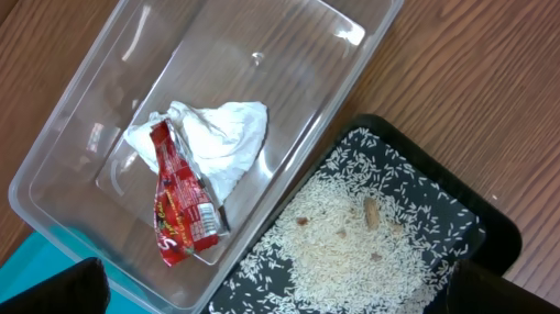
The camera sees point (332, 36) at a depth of 357mm.
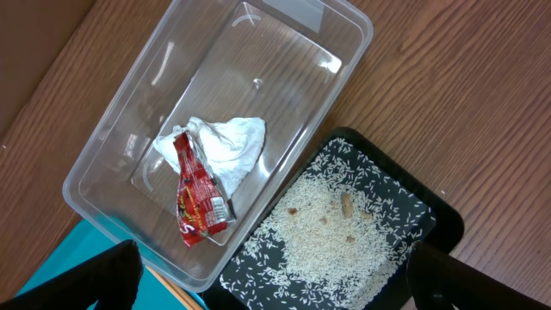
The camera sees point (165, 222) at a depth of 378mm.
